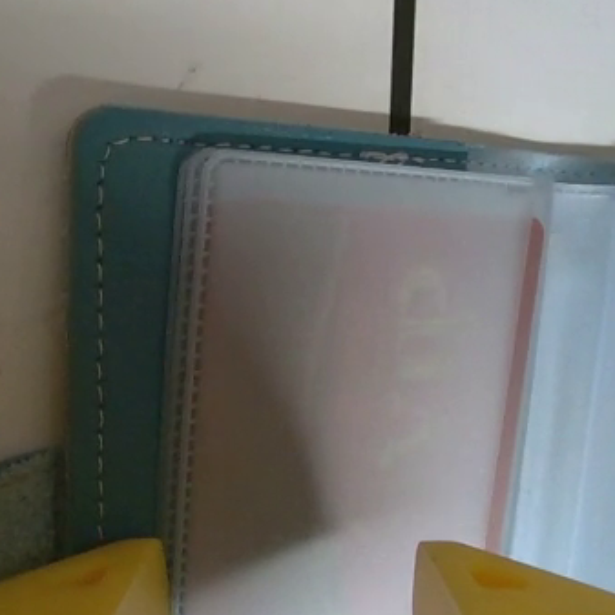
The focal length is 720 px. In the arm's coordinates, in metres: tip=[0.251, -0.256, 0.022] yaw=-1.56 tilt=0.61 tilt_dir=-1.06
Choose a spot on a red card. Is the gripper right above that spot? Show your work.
Red card: pixel (429, 343)
Going straight down, the gripper lands at: (271, 557)
Error right in the image ≈ 0.025 m
Error up in the image ≈ 0.028 m
Image right, in the arm's axes = (cos(yaw), sin(yaw)) = (cos(-1.56), sin(-1.56)) = (0.011, -1.000)
Image up, in the arm's axes = (-sin(yaw), cos(yaw)) = (1.000, 0.011)
Move = error right × image right + error up × image up = 0.025 × (0.011, -1.000) + 0.028 × (1.000, 0.011) = (0.028, -0.025) m
New position = tip + move = (0.251, -0.256) + (0.028, -0.025) = (0.279, -0.281) m
Length of the move = √(0.028² + (-0.025)²) = 0.038 m
Lined up (within 0.02 m)? 0.038 ≥ 0.02, so no
